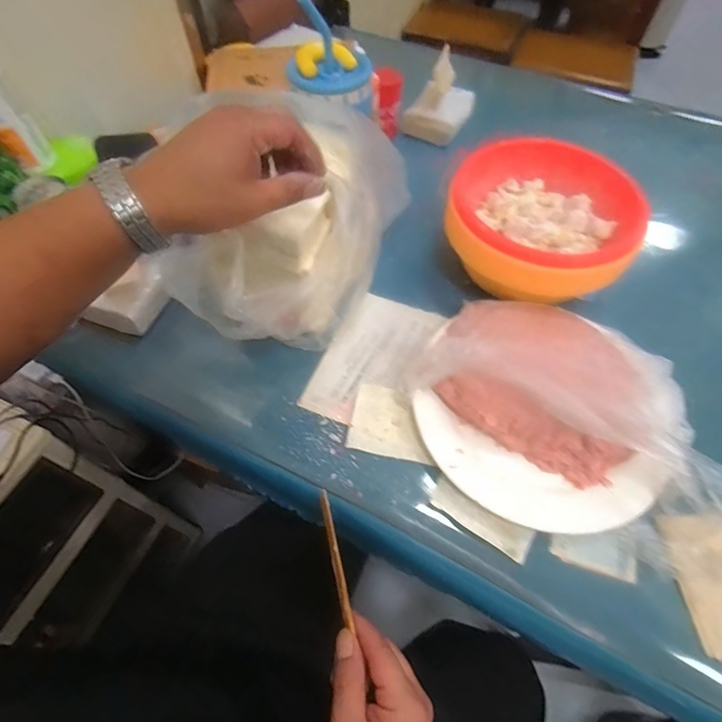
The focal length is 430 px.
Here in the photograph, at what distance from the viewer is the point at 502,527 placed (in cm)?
39.1

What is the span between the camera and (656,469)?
0.385 metres

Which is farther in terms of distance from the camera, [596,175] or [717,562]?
[596,175]

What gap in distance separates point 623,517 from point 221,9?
0.998 m

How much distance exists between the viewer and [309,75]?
1.647ft

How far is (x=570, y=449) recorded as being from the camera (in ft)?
1.283

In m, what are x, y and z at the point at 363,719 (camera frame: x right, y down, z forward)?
(0.002, 0.247, 0.297)

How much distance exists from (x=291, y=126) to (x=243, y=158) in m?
0.044

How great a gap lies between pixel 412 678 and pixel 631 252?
0.443 m

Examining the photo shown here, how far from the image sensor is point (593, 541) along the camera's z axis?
379 mm

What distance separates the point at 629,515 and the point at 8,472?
2.152ft

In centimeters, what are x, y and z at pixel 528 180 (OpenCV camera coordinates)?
(21.7, -23.4, 56.0)

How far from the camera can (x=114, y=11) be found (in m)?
0.608

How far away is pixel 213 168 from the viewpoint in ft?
0.932

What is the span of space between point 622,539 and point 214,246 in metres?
0.452

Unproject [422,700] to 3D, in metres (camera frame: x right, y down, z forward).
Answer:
(0.045, 0.251, 0.319)

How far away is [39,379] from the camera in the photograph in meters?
0.662

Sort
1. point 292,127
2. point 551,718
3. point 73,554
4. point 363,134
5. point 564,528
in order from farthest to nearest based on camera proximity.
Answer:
point 551,718 → point 73,554 → point 363,134 → point 564,528 → point 292,127

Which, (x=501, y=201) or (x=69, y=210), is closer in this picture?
(x=69, y=210)

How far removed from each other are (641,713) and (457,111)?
1.123 m

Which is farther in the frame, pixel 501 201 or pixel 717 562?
pixel 501 201

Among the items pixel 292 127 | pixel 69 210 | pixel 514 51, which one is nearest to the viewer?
pixel 69 210

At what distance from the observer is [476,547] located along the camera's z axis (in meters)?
0.382
